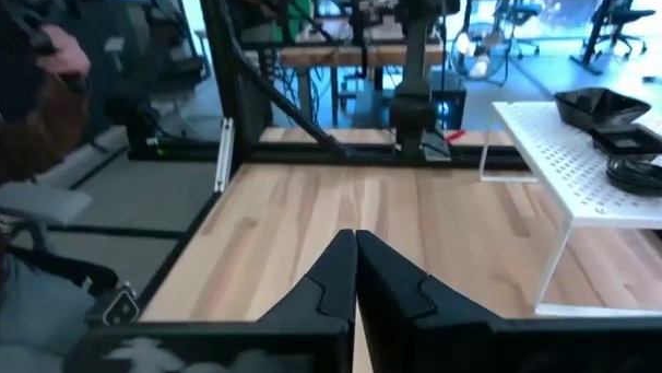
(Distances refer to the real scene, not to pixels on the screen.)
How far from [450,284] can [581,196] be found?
191mm

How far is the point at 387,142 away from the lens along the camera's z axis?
84.2 cm

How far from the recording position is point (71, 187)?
2.34 meters

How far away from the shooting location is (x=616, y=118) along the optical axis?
1.548 feet

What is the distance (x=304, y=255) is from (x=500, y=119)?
376 millimetres

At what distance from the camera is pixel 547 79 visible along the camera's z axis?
3780 millimetres

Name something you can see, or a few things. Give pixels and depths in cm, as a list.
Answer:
- mini shaped plates (625, 139): 43.1 cm

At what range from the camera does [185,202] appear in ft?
6.97

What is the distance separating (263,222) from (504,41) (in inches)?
174.06

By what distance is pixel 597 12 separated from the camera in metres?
3.98

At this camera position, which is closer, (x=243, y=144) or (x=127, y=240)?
(x=243, y=144)

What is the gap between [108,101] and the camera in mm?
744

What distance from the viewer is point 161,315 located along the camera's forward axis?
457mm

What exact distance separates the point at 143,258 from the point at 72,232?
56.8cm

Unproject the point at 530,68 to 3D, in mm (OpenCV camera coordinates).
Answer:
(2317, -1371, 4116)

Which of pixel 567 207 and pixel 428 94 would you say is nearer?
pixel 567 207

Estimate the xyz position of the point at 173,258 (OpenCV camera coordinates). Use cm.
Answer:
(-24.5, 11.2, 54.6)
